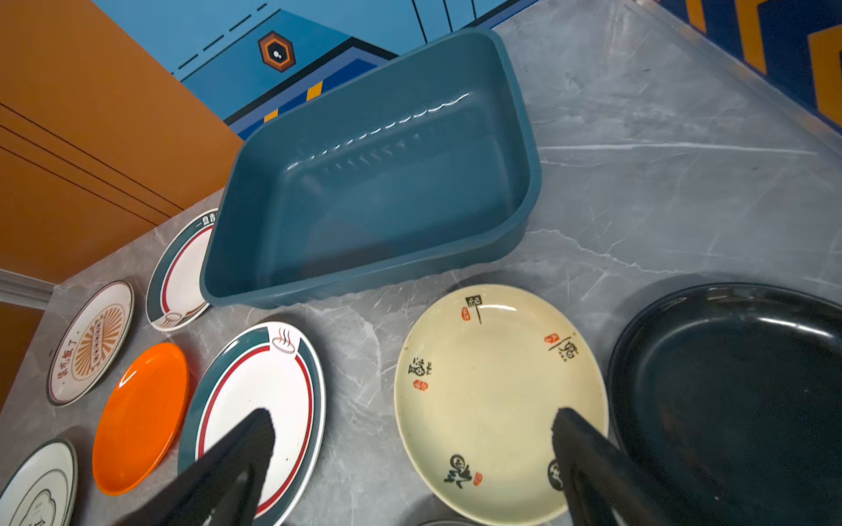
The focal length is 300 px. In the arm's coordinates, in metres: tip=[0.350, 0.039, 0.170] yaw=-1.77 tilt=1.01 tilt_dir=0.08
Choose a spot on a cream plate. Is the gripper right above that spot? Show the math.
Cream plate: pixel (495, 362)
Where the gripper would land: (492, 420)
Gap right in the picture: about 0.007 m
Gap up in the picture: about 0.039 m
Picture right, in the arm's axes = (cos(yaw), sin(yaw)) = (cos(-1.77), sin(-1.77)) = (-0.198, -0.980)
Picture up, in the arm's axes = (-sin(yaw), cos(yaw)) = (0.980, -0.198)
Move = gap right * picture right + gap up * picture up = 0.007 * (-0.198, -0.980) + 0.039 * (0.980, -0.198) = (0.037, -0.015) m
Target = tip + move = (0.350, 0.039) + (0.037, -0.015) = (0.387, 0.024) m
Length of the move = sqrt(0.037^2 + (-0.015)^2) = 0.040 m
Lined up (within 0.02 m)? 0.040 >= 0.02, so no
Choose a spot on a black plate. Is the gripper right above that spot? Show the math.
Black plate: pixel (726, 366)
Where the gripper would land: (492, 420)
Gap right in the picture: about 0.146 m
Gap up in the picture: about 0.028 m
Picture right, in the arm's axes = (cos(yaw), sin(yaw)) = (cos(-1.77), sin(-1.77)) = (-0.198, -0.980)
Picture up, in the arm's axes = (-sin(yaw), cos(yaw)) = (0.980, -0.198)
Move = gap right * picture right + gap up * picture up = 0.146 * (-0.198, -0.980) + 0.028 * (0.980, -0.198) = (-0.001, -0.149) m
Target = tip + move = (0.350, 0.039) + (-0.001, -0.149) = (0.349, -0.110) m
Length of the move = sqrt((-0.001)^2 + (-0.149)^2) = 0.149 m
Lined up (within 0.02 m)? 0.149 >= 0.02, so no
